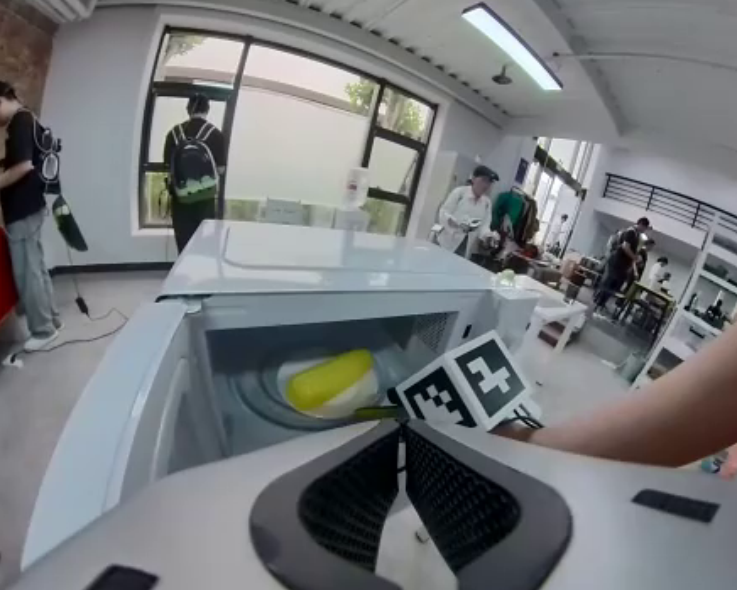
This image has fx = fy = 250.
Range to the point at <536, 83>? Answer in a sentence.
The depth is 2.12 m.
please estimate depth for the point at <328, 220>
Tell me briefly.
Looks like 3.49 m.
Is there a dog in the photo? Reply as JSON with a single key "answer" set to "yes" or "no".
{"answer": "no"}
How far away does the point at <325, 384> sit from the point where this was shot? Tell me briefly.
Around 0.35 m.
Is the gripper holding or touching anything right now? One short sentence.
The gripper doesn't appear to be holding anything between its fingers.
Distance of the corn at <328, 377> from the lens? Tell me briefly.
0.36 m, roughly.
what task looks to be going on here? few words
Moving food in or out of a microwave
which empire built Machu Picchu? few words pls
The Inca Empire
